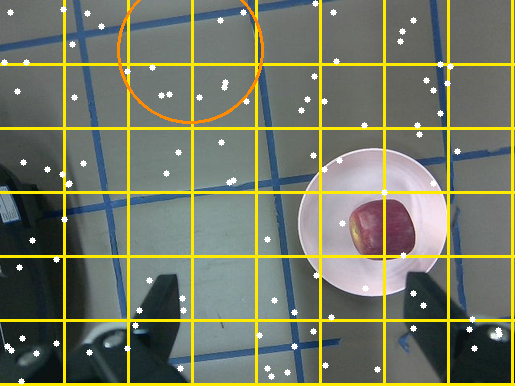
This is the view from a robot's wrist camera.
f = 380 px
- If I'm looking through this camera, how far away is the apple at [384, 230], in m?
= 0.444
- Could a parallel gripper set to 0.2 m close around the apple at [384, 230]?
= Yep.
